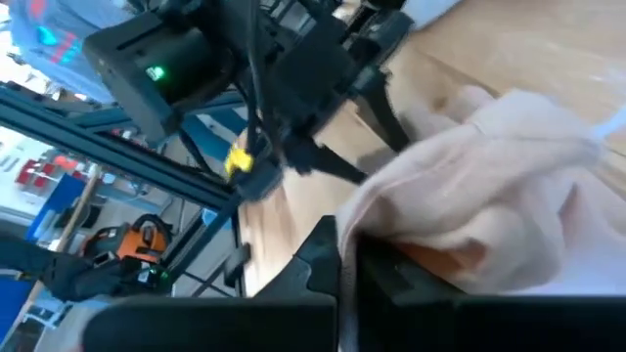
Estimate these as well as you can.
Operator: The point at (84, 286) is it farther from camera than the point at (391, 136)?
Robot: yes
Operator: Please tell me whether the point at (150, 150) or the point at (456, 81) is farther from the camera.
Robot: point at (150, 150)
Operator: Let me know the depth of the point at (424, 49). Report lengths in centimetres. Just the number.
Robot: 31.3
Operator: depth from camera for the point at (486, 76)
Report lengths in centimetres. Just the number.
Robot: 24.3
